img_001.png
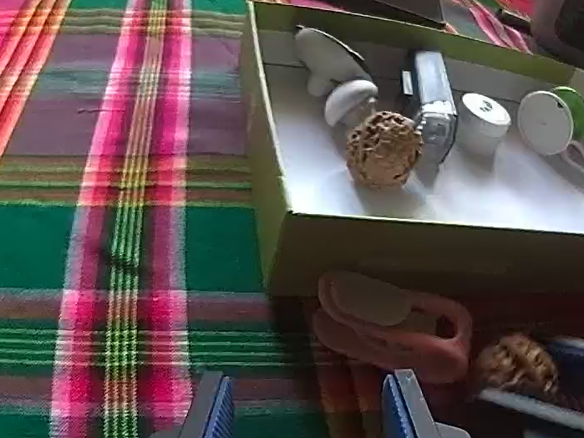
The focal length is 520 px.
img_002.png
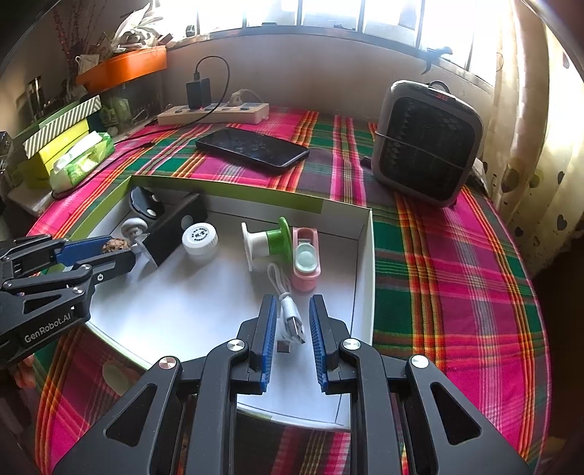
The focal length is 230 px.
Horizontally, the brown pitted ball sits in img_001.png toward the right.
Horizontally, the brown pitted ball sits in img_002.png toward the left.
